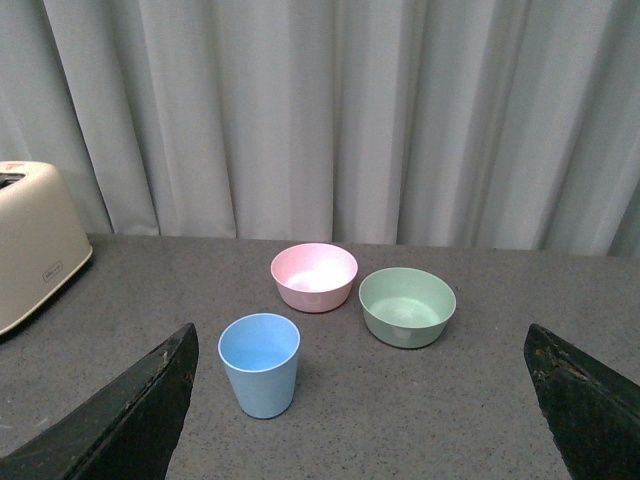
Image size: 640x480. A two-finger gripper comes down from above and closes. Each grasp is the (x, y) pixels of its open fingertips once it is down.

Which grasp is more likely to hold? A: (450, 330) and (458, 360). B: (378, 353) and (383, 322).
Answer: B

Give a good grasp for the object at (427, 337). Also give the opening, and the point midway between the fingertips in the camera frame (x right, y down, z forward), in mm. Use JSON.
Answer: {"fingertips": [[425, 321], [432, 357]], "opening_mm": 59, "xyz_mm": [126, 109, 462]}

